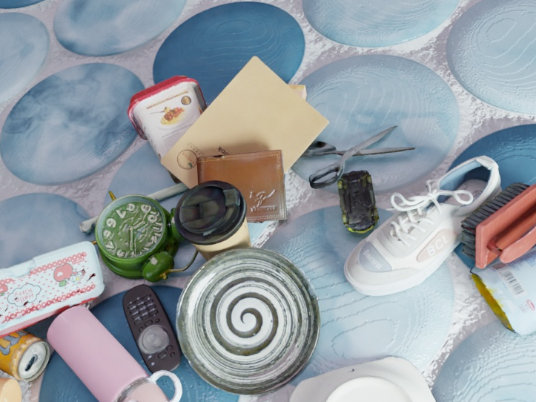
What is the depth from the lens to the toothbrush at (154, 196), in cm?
102.0
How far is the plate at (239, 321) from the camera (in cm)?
83.9
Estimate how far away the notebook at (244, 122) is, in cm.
97.3
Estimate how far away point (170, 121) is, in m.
0.97
